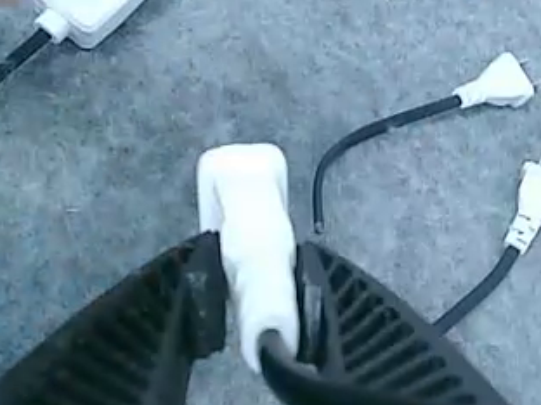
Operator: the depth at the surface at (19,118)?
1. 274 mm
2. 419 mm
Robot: 1
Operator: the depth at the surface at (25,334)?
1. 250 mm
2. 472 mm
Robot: 1
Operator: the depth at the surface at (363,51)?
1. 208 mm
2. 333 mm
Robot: 2
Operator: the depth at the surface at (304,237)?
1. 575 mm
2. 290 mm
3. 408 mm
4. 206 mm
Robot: 2
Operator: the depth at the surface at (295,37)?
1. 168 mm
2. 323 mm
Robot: 2
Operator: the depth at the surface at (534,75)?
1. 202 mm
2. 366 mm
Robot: 2
